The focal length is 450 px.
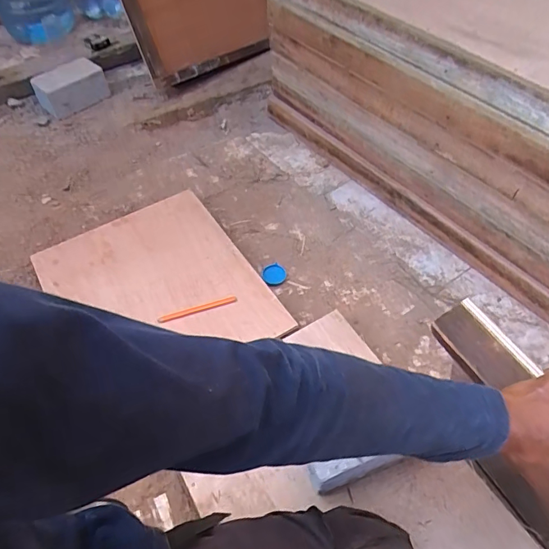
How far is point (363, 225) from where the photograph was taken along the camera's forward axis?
3.702 ft

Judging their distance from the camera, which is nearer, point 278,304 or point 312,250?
point 278,304

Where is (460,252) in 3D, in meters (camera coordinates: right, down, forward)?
(0.434, -0.050, 1.040)

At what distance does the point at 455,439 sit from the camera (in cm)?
37.9

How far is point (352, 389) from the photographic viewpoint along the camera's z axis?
0.350 m

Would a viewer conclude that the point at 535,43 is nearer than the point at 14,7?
Yes

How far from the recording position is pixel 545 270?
885mm

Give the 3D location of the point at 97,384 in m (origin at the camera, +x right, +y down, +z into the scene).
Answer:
(-0.089, 0.055, 0.224)

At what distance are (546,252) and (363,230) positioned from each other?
1.323 feet

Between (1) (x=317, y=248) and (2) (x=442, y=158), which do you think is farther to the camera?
(1) (x=317, y=248)

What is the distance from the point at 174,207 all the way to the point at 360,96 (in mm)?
531

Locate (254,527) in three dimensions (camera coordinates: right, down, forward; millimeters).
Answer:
(-24, 311, 548)

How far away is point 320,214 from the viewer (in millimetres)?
1161

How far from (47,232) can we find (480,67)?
106.0 centimetres

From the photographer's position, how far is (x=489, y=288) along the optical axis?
39.90 inches

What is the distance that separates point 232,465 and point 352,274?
0.753 m

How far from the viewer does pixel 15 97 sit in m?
1.548

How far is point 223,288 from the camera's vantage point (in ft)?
3.125

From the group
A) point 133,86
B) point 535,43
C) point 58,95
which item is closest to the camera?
point 535,43

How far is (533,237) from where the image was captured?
0.871m

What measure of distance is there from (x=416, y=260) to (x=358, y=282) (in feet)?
0.517

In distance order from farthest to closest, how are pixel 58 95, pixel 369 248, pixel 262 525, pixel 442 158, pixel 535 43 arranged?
pixel 58 95, pixel 369 248, pixel 442 158, pixel 535 43, pixel 262 525

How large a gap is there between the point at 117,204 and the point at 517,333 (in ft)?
3.381
